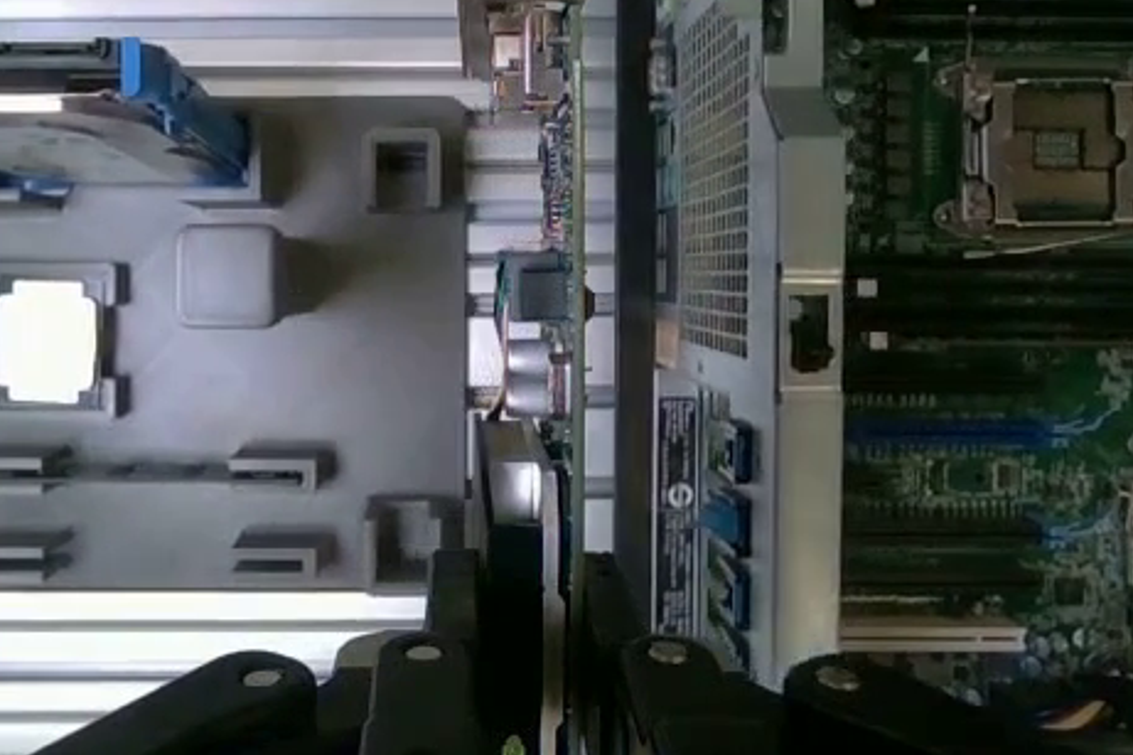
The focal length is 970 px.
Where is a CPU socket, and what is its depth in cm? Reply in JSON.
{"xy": [1062, 156], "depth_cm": 39.1}
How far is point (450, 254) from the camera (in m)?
0.411
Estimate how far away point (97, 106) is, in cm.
26.5
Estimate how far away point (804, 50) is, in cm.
25.9
